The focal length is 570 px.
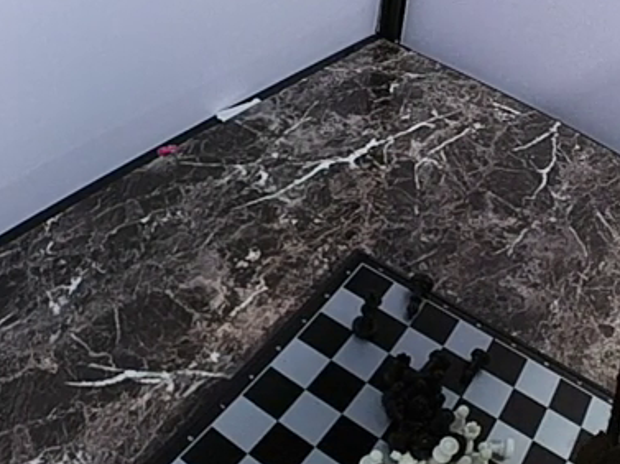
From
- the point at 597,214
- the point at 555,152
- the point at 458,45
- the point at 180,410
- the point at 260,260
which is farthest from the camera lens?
the point at 458,45

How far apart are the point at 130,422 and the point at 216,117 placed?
400 mm

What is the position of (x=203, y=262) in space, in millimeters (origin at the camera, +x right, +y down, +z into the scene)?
(-93, 27, 486)

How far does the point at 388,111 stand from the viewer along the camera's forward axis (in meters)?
0.681

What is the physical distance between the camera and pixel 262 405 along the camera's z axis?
37.8 centimetres

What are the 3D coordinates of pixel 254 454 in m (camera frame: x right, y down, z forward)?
(-0.033, 0.147, 0.352)

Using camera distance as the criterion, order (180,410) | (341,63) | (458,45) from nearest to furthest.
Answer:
(180,410)
(341,63)
(458,45)

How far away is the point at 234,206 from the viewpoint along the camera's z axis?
0.540m

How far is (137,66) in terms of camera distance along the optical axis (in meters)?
0.537

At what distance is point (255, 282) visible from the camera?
0.477m

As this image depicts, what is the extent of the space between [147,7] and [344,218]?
28.2cm

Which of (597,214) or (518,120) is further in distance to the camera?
(518,120)

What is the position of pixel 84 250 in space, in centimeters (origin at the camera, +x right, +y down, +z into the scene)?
(-20.2, 1.8, 48.2)

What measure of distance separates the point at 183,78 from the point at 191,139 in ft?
0.226

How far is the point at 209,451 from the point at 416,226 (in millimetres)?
294

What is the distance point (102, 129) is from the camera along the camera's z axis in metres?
0.544

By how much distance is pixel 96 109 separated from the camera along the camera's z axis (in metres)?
0.523

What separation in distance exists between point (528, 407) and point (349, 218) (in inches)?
9.62

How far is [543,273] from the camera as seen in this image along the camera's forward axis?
51.1cm

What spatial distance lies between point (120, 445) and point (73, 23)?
359mm

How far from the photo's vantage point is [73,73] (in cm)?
47.9

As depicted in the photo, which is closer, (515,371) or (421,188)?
(515,371)

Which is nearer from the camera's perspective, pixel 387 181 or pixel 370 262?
pixel 370 262
